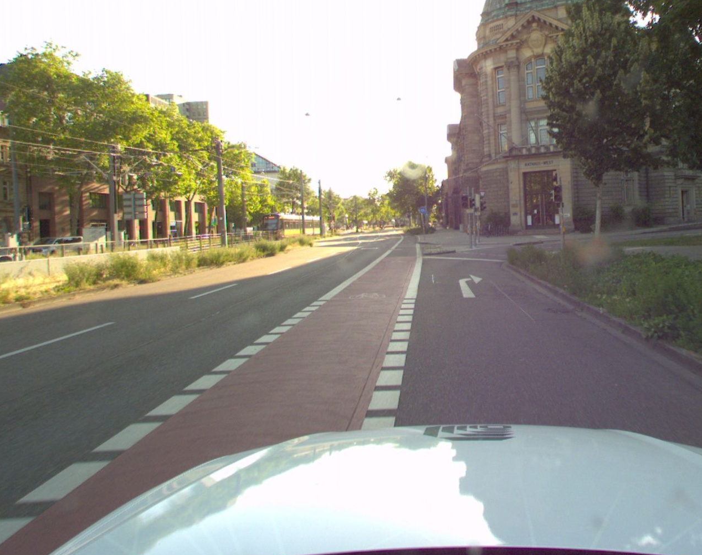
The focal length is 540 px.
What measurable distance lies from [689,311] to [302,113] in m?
29.6

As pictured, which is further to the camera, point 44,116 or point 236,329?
point 44,116

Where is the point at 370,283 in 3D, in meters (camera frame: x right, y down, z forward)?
(0.68, 0.14, 14.88)

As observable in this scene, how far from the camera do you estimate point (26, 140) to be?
53913mm

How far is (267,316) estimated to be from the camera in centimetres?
1022

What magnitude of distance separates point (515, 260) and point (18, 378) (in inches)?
549

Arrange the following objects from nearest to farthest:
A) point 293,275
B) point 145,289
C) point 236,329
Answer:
point 236,329, point 145,289, point 293,275

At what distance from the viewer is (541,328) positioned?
7.65 meters

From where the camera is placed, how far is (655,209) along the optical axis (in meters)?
44.9

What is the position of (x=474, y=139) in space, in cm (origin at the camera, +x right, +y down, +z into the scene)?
(1327, -1440, 5471)

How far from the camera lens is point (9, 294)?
520 inches

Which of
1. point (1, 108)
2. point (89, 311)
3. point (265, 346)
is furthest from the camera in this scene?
point (1, 108)

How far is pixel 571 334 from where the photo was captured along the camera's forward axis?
7096 mm

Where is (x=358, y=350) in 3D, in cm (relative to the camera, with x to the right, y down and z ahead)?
(17, 88, 690)

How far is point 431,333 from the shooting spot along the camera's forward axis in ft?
25.5

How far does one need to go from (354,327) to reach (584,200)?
1593 inches

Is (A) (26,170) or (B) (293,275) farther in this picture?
(A) (26,170)

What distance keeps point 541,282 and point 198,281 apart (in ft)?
34.9

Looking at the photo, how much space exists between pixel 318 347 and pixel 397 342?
1015mm

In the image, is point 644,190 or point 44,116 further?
point 44,116

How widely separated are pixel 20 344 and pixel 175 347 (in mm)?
2611

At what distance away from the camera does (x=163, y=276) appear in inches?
726

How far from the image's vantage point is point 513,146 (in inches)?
1796
